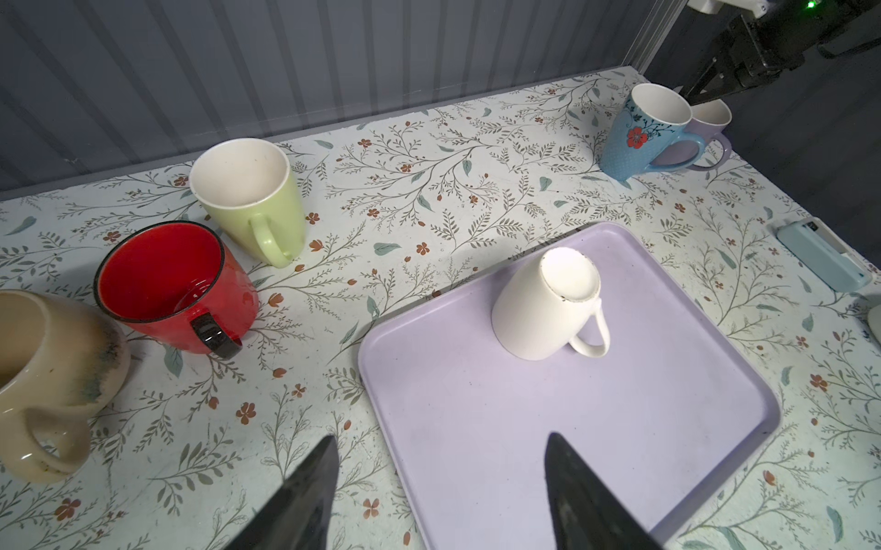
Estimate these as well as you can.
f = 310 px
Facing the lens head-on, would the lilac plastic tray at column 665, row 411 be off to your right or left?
left
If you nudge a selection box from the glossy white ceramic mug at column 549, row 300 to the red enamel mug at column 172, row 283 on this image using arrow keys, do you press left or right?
left
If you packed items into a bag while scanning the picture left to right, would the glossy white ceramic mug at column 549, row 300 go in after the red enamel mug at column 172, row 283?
yes
